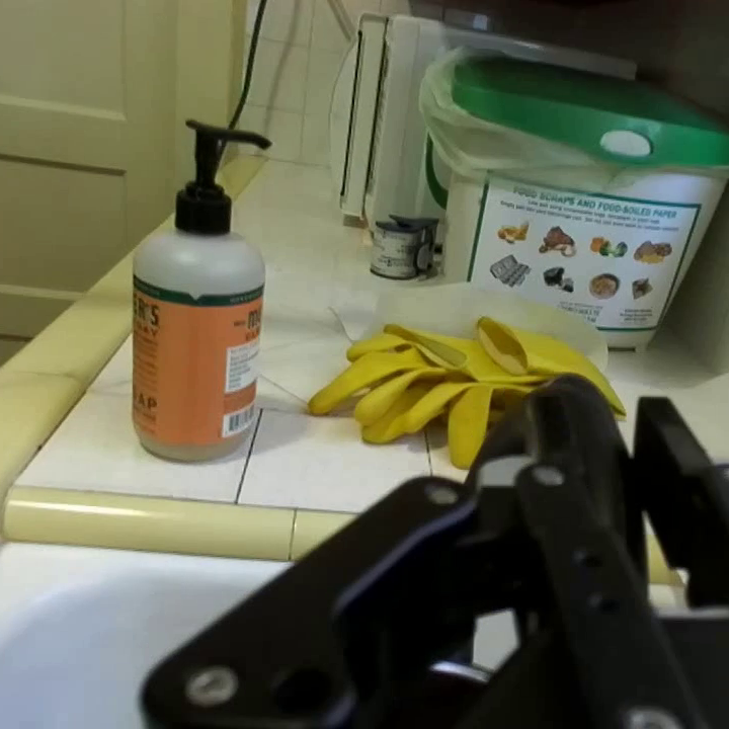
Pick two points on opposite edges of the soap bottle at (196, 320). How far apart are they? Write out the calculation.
True size ≈ 17.6 cm
Edges: (190, 460), (205, 125)
Apparent size = √((205 - 190)² + (460 - 125)²) = 335 px
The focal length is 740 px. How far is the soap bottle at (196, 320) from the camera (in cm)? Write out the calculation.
Distance = focal length · true size / apparent size = 740 · 17.6 / 335 = 38.9 cm
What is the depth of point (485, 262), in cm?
64.5
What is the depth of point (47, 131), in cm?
136.6
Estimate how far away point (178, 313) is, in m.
0.372
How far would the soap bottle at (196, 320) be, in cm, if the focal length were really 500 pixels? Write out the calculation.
Distance = focal length · true size / apparent size = 500 · 17.6 / 335 = 26.3 cm
